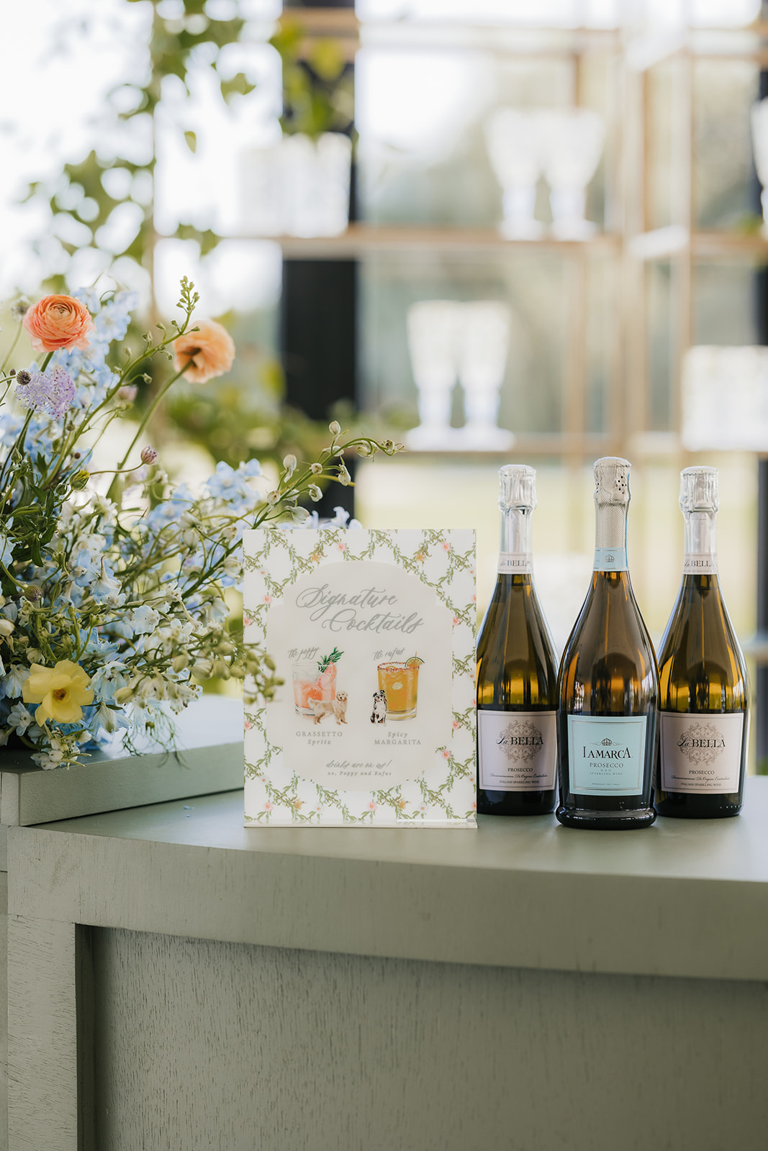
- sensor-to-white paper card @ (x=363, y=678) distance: 1.5 m
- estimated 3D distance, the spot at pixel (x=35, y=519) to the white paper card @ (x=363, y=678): 0.3 m
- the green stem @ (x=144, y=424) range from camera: 1.6 m
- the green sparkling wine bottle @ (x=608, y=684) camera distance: 1.5 m
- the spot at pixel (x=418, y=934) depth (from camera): 1.4 m
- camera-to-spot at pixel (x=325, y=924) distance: 1.4 m
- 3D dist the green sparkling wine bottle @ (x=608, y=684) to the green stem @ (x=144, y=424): 0.5 m
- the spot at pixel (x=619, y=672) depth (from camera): 1.5 m
